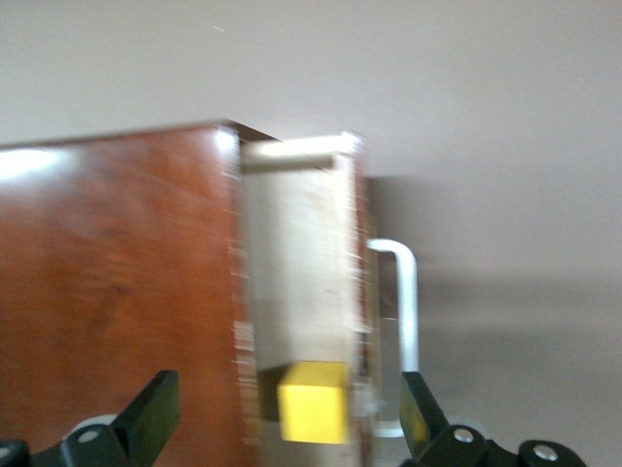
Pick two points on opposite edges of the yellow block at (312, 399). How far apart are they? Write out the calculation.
Real span ≈ 6.1 cm
Edge pixels: (312, 361), (313, 443)
Apparent span = √((313 - 312)² + (443 - 361)²) = 82 px
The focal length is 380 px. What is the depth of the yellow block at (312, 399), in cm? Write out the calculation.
Distance from the camera = focal length · real span / apparent span = 380 · 6.1 / 82 = 28.3 cm
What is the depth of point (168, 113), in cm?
48.6
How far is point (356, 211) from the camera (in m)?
0.261
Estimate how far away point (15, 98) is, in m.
0.536
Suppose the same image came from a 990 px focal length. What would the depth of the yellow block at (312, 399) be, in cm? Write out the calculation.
Distance from the camera = focal length · real span / apparent span = 990 · 6.1 / 82 = 73.6 cm
